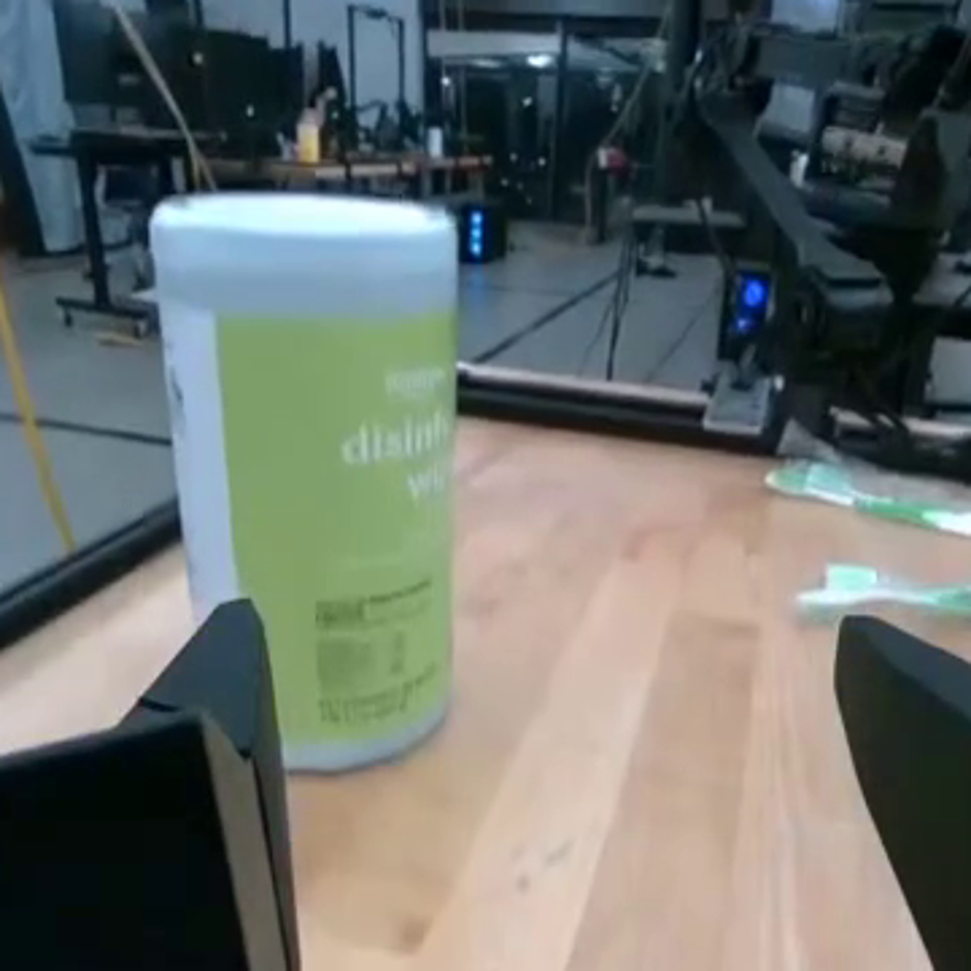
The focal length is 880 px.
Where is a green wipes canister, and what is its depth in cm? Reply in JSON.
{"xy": [300, 279], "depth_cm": 27.3}
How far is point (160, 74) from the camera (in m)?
3.730
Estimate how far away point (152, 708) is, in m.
0.073
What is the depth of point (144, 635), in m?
0.431
